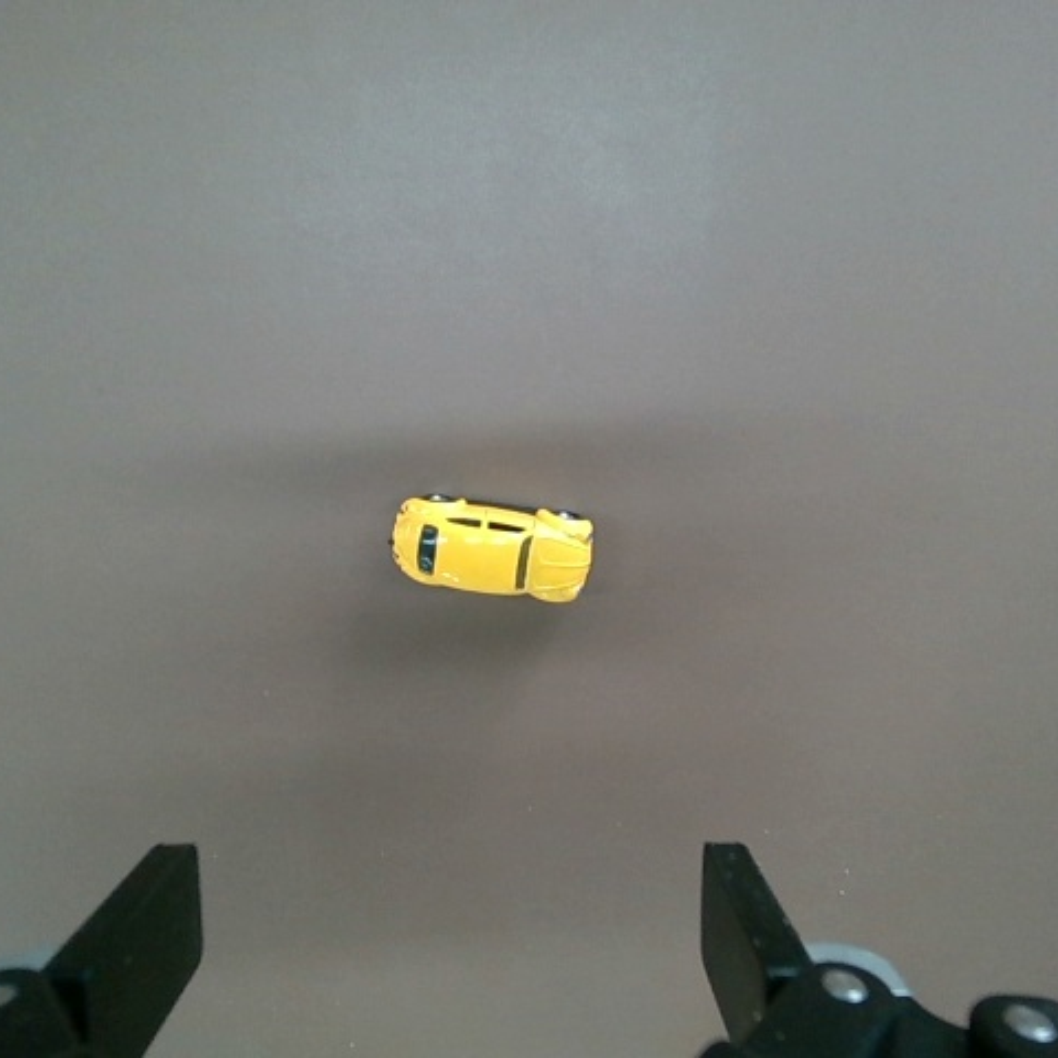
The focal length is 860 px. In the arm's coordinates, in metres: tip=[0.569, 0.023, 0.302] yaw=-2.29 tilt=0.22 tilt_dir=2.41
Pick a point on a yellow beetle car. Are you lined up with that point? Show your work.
Yellow beetle car: pixel (472, 545)
Spot straight below the gripper: (488, 481)
Offset right in the image: about -0.008 m
Offset up in the image: about -0.024 m
Image right, in the arm's axes = (cos(yaw), sin(yaw)) = (cos(-2.29), sin(-2.29)) = (-0.659, -0.752)
Image up, in the arm's axes = (-sin(yaw), cos(yaw)) = (0.752, -0.659)
Move = offset right * image right + offset up * image up = -0.008 * (-0.659, -0.752) + (-0.024) * (0.752, -0.659) = (-0.013, 0.022) m
New position = tip + move = (0.569, 0.023) + (-0.013, 0.022) = (0.556, 0.045) m
Length of the move = sqrt((-0.013)^2 + 0.022^2) = 0.026 m
Lined up (within 0.02 m)? 0.026 >= 0.02, so no
